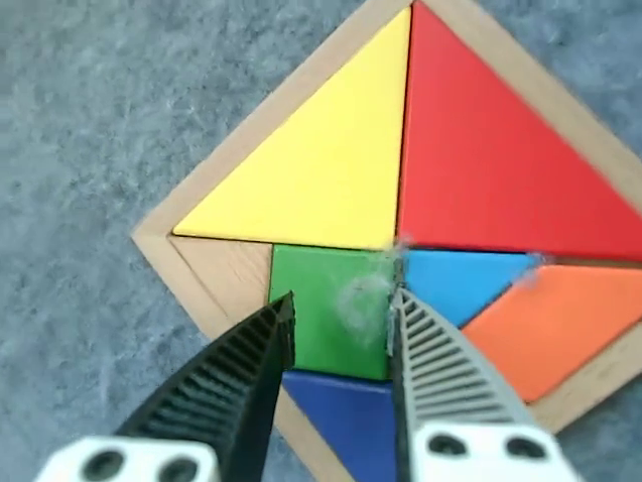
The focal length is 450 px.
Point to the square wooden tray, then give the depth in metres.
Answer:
[158,238], 0.142 metres

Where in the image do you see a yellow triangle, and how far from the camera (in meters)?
[321,169], 0.129 meters

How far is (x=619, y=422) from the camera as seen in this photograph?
119 mm

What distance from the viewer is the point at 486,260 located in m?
0.12

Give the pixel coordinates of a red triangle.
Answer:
[492,159]

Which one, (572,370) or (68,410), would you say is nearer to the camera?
(572,370)

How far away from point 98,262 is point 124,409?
5.0 centimetres

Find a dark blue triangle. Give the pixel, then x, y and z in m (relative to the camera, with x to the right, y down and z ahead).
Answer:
(341, 412), at (0.006, 0.049, 0.130)

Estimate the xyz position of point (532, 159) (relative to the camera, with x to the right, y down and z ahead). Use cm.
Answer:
(5.4, -2.1, 11.6)

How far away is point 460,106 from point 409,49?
0.02 metres

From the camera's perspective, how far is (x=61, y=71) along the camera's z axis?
0.530ft

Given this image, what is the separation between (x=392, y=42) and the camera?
126mm

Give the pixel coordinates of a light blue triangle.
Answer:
[458, 281]

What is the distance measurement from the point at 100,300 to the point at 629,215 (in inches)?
6.23

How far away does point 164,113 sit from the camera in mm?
151

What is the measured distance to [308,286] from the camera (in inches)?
5.19

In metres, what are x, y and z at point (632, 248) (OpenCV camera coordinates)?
(0.075, 0.002, 0.110)

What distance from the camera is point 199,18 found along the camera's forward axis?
15.0cm

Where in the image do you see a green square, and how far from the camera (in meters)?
(327, 291), 0.130 meters

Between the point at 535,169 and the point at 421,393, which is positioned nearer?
the point at 421,393

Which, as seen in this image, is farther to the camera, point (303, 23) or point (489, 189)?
point (303, 23)

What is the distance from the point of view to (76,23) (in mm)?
161
